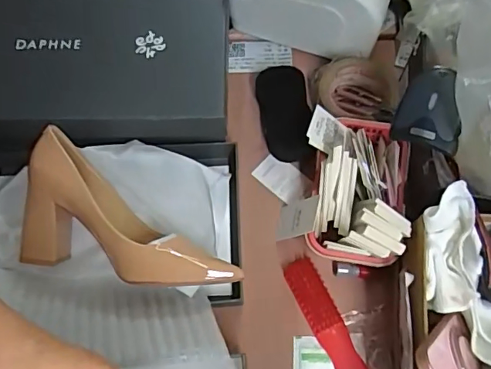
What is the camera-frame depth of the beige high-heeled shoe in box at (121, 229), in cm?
50.9
